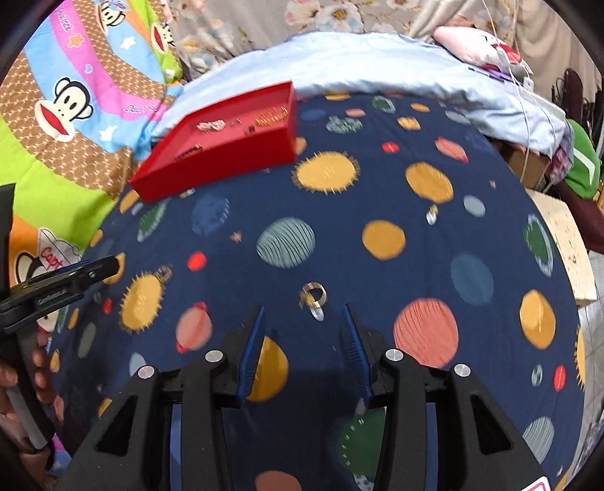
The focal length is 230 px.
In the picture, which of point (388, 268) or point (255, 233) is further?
point (255, 233)

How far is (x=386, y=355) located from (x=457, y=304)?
0.09 m

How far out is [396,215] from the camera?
18.7 centimetres

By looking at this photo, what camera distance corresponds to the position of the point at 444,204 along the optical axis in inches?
7.24

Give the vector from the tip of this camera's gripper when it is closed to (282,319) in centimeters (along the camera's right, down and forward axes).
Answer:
(-1.5, 0.8, 2.8)

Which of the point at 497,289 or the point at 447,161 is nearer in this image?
the point at 497,289

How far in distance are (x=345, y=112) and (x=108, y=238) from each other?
43.1 cm

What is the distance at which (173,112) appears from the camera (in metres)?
0.47

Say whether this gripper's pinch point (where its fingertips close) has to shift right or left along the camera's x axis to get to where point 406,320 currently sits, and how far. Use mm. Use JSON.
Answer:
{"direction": "right", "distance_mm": 66}

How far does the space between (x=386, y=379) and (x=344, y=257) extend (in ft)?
0.37

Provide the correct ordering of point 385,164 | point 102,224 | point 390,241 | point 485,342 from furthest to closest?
point 102,224
point 385,164
point 390,241
point 485,342

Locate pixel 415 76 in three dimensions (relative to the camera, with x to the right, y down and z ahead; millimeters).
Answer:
(236, -373, 343)

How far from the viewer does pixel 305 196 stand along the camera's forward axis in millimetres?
220

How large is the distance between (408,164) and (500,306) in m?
0.17

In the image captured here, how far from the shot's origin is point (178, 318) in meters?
0.17

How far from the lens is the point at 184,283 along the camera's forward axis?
0.19 meters

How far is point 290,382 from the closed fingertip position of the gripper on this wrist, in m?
0.04

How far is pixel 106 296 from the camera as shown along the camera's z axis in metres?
0.21

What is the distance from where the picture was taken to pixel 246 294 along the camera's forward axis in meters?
0.17

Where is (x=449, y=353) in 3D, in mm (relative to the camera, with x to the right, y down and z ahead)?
(93, 63, 118)

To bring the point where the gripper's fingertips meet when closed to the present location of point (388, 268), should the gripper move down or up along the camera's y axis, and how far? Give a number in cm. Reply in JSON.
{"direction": "up", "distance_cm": 2.6}

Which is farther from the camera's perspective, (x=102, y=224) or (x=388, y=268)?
(x=102, y=224)

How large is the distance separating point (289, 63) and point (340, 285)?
28.26 inches

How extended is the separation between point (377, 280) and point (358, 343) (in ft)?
0.26

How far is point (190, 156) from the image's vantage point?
0.24 meters

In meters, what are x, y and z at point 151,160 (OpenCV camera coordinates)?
(-0.247, -0.153, 0.301)

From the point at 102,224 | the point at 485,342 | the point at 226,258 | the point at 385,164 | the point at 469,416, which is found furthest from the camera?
the point at 102,224
